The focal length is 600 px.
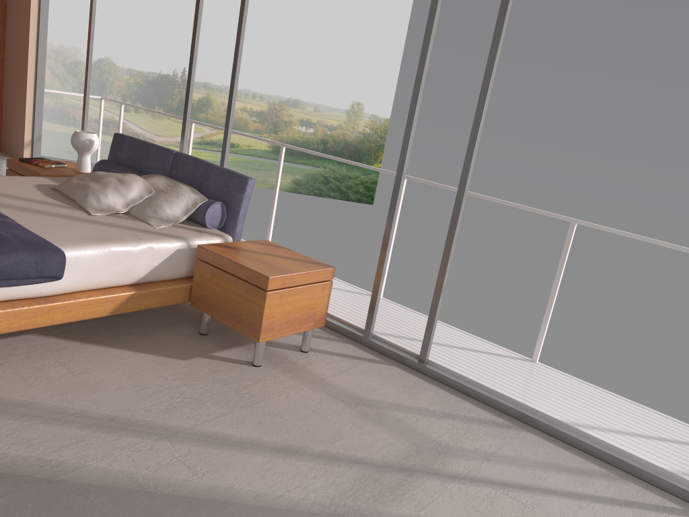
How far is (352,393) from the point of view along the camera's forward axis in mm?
3314

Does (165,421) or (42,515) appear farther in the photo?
(165,421)

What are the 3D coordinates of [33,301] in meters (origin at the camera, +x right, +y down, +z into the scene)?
(-1.55, 0.22, 2.97)

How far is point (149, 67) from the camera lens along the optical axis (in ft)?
72.8

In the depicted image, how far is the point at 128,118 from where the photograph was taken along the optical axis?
2252 centimetres

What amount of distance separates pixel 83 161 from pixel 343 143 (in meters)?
19.8

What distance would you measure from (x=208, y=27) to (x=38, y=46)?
17.0 metres

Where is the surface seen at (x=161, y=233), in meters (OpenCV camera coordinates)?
(-1.12, -0.15, 3.63)

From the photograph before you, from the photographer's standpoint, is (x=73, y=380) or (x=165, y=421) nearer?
(x=165, y=421)

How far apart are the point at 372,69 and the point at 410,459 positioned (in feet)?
74.2

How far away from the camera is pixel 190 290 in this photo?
3.67 metres

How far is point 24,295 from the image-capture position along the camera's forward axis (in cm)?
294

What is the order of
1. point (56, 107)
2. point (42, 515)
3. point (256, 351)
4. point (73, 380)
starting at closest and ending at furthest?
point (42, 515) < point (73, 380) < point (256, 351) < point (56, 107)

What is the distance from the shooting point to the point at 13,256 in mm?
2821

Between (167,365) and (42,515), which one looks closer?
(42,515)

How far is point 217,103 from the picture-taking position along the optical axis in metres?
23.0

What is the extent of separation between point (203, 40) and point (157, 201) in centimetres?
2030

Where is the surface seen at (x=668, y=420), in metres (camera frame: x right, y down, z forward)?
(1.93, 0.96, 3.55)

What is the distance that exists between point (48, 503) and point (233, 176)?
8.02ft

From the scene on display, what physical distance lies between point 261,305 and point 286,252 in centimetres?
59

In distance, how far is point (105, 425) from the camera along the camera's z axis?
2602 millimetres

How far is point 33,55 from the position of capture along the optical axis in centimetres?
646

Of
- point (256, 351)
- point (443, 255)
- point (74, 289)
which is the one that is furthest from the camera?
point (443, 255)
